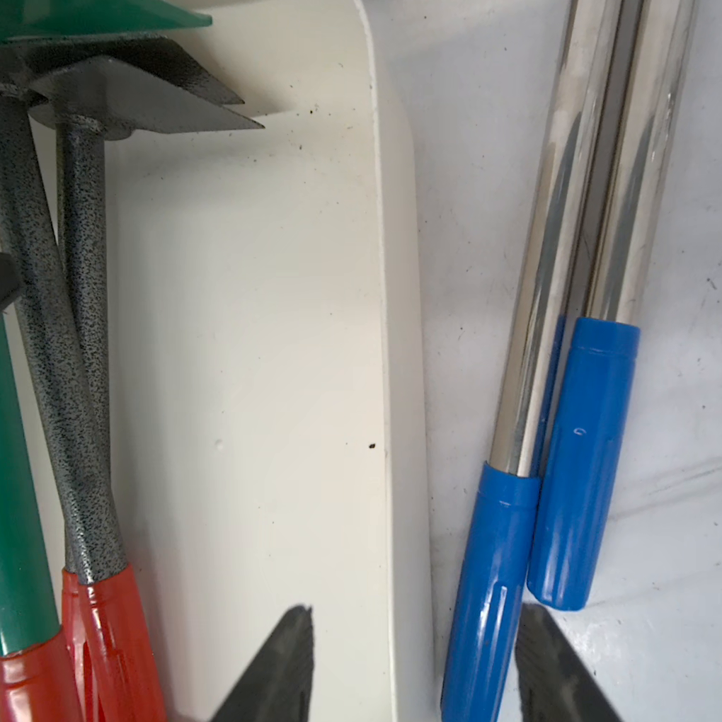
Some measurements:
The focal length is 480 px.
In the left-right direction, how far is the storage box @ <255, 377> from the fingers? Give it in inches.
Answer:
left by 3 inches
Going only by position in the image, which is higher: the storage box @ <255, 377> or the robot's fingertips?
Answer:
the storage box @ <255, 377>
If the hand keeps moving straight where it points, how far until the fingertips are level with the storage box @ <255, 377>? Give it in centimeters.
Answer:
approx. 16 centimeters
